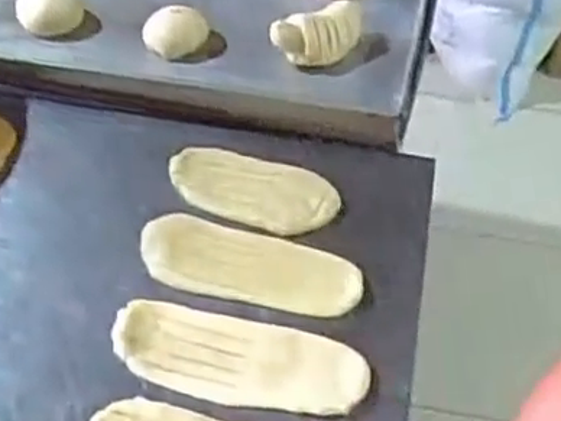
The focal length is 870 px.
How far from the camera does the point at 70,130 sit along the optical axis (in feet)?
2.42

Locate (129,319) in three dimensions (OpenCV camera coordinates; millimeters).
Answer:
(-105, 75, 607)

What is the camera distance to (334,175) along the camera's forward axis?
0.69m

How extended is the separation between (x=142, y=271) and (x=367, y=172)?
0.644ft

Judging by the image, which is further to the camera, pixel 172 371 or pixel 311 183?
pixel 311 183

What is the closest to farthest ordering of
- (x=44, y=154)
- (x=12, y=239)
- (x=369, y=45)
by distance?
1. (x=12, y=239)
2. (x=44, y=154)
3. (x=369, y=45)

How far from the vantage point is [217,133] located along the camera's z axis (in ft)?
2.37

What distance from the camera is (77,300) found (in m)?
0.62

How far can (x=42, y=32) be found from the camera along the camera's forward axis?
79.3cm

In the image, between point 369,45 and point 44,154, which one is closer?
point 44,154

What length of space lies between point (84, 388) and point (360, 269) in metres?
0.21

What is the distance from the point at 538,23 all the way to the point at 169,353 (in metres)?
1.50

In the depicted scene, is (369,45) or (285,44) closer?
(285,44)

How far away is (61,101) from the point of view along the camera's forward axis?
2.462 ft

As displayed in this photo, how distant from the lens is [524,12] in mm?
1832

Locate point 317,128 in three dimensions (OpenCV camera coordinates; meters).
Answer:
(0.031, -0.069, 0.734)

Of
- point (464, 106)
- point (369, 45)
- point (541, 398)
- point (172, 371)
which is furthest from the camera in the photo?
point (464, 106)

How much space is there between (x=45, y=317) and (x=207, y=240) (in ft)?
0.42

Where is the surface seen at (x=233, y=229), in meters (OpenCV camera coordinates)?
(-0.036, 0.014, 0.659)

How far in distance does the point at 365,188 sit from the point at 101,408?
0.26 metres

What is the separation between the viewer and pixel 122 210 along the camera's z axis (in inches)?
26.63

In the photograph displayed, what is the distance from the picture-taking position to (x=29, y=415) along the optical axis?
1.853ft

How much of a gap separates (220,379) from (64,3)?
1.311ft
